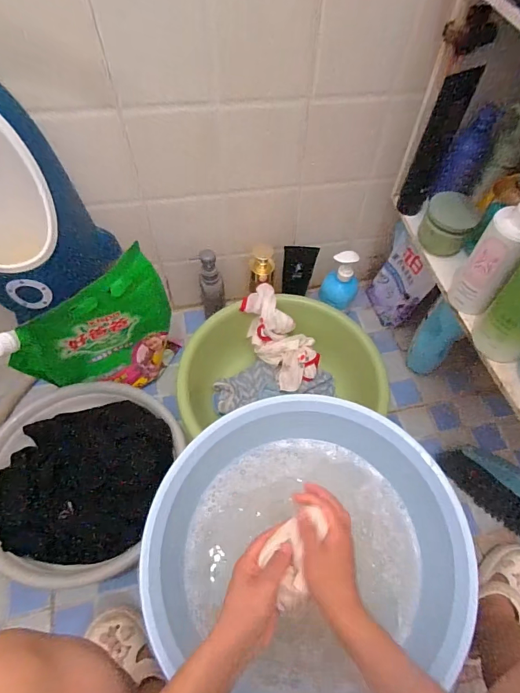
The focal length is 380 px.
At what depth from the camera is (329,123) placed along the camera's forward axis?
2.375ft

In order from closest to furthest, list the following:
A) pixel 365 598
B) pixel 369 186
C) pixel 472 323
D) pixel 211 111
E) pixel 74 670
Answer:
pixel 74 670 < pixel 365 598 < pixel 472 323 < pixel 211 111 < pixel 369 186

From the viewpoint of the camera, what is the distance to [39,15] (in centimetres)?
54.4

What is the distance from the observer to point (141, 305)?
723 millimetres

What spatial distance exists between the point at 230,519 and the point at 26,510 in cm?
39.4

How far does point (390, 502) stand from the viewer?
1.745 ft

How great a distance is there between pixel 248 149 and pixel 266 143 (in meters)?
0.034

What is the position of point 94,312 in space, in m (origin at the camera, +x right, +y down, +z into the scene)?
(-0.269, -0.049, 0.647)

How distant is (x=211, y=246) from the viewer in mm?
864

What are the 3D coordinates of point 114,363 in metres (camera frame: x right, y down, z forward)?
(-0.293, 0.041, 0.789)

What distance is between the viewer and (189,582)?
47.5 centimetres

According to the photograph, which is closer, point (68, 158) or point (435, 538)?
point (435, 538)

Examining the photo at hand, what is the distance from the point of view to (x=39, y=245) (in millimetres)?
646

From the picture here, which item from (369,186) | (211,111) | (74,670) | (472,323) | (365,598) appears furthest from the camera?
(369,186)

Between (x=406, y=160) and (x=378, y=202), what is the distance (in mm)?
187

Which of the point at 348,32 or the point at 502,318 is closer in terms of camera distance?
the point at 502,318

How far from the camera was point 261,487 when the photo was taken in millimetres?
553

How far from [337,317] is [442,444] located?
14.59 inches

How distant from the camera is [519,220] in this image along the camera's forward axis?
0.494 m

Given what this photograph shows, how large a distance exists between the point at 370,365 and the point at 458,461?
28.8cm

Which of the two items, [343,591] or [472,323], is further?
[472,323]

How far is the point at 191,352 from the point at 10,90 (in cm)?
46.5

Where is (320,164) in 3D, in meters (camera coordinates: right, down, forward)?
(0.122, -0.349, 0.781)
